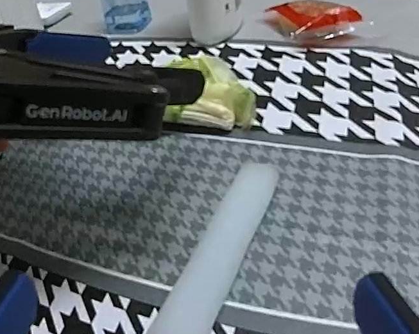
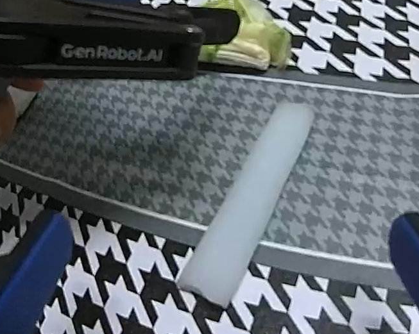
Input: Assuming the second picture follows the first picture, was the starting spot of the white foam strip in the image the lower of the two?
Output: yes
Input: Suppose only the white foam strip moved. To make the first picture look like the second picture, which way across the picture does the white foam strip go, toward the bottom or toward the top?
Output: toward the top
